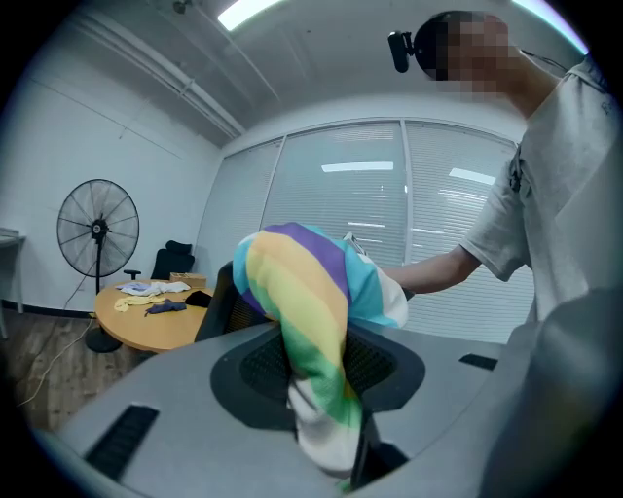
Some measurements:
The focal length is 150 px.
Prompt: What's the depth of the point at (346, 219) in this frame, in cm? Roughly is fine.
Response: The camera is 93cm from the point at (346, 219).

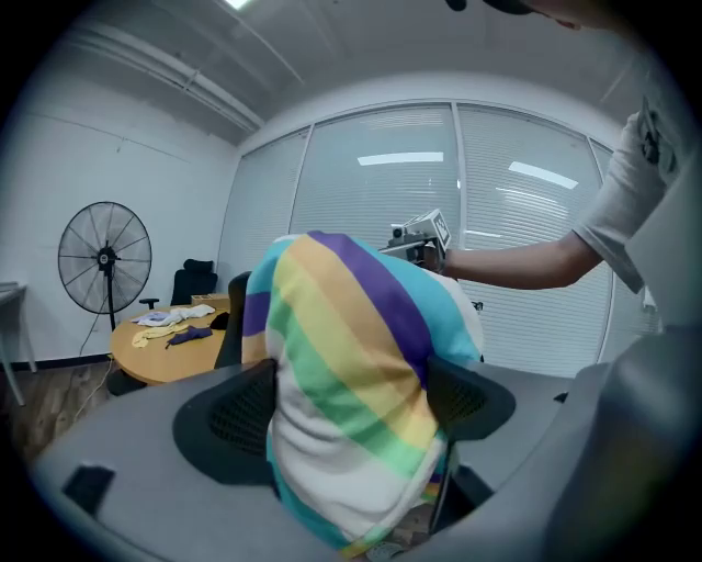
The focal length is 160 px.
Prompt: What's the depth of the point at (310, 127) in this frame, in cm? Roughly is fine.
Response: The camera is 111cm from the point at (310, 127).

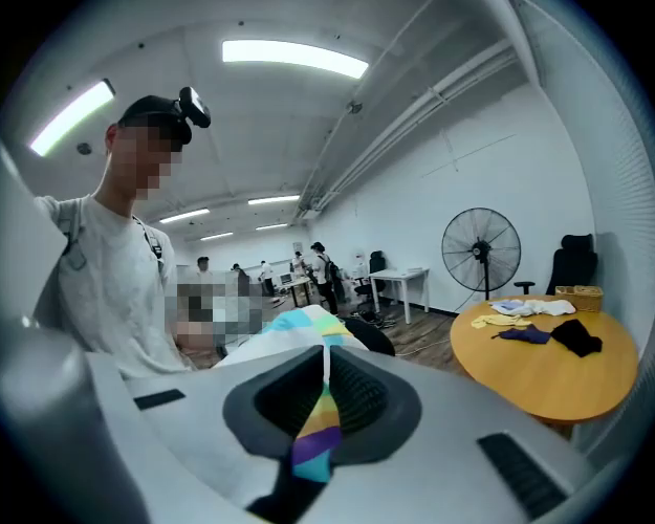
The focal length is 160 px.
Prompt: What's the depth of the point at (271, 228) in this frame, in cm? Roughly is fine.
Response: The camera is 579cm from the point at (271, 228).

